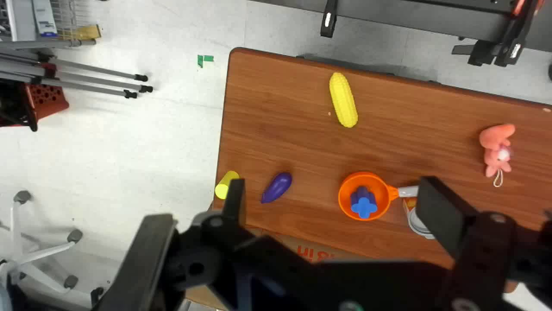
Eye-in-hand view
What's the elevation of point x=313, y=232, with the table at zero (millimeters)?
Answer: Relative to the table, the height of point x=313, y=232 is 0 millimetres.
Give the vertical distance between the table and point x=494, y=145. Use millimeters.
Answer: Point x=494, y=145 is 21 millimetres above the table.
